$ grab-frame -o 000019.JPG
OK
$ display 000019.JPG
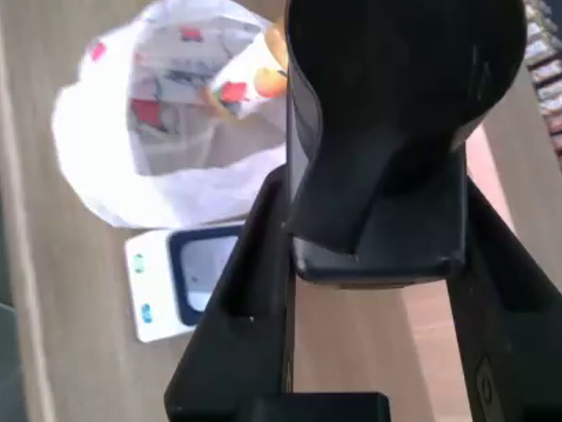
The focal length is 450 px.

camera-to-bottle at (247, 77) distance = 483 mm
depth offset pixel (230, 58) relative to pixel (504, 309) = 436 mm
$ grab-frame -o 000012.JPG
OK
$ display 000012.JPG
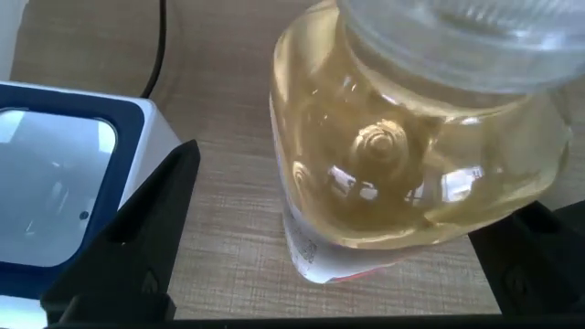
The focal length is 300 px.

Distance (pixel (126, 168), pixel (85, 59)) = 173 mm
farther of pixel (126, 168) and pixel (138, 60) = pixel (138, 60)
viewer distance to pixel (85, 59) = 239 mm
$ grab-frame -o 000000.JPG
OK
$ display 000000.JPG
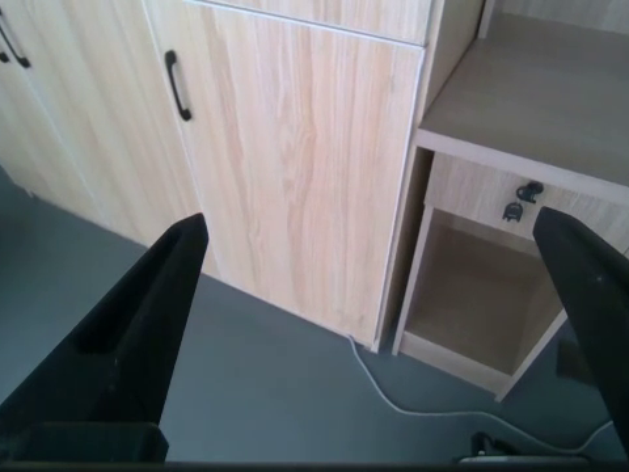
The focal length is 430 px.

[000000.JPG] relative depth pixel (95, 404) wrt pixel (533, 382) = -965 mm
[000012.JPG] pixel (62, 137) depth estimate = 136 mm
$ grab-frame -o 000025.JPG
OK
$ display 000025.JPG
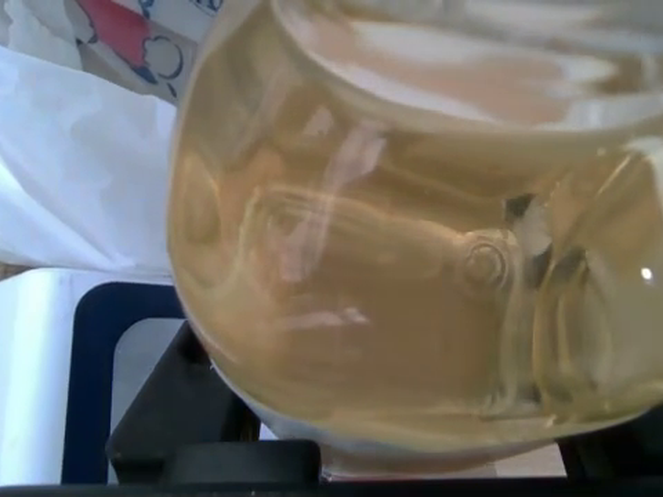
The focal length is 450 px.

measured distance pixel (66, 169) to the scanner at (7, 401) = 67 mm
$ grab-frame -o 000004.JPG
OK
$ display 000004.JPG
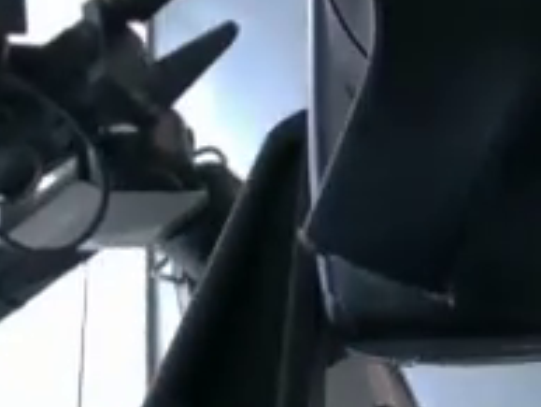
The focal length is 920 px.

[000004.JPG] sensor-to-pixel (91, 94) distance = 596 mm
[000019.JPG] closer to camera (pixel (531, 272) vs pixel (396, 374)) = pixel (531, 272)
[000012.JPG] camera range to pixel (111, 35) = 253 mm
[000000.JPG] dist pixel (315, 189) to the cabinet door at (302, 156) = 68 mm
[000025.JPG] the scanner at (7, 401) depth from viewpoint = 125 mm
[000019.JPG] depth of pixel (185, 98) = 508 mm
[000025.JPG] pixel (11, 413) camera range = 123 mm
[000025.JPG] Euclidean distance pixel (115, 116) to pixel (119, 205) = 24 mm
